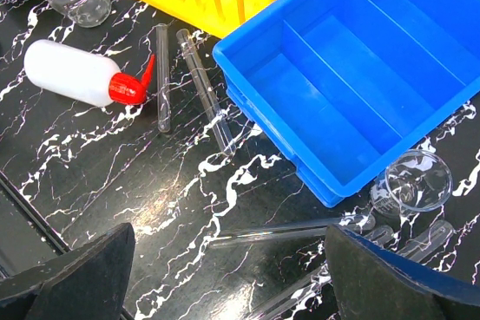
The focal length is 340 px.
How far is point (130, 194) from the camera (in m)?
0.405
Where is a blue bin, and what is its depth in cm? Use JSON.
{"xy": [355, 63], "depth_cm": 40.5}
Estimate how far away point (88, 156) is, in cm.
42.3
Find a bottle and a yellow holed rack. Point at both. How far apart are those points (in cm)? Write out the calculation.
Bottle: at (75, 74), depth ~ 39.2 cm
Yellow holed rack: at (214, 3), depth ~ 41.2 cm
Difference in the image plane ~ 18.6 cm
Depth difference = 41.2 - 39.2 = 2.0 cm
Straight-line distance = sqrt(difference in the image plane**2 + depth difference**2) = sqrt(18.6**2 + 2.0**2) = 18.7 cm
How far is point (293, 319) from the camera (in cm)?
35.4
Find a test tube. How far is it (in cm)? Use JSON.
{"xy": [208, 100], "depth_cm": 41.4}
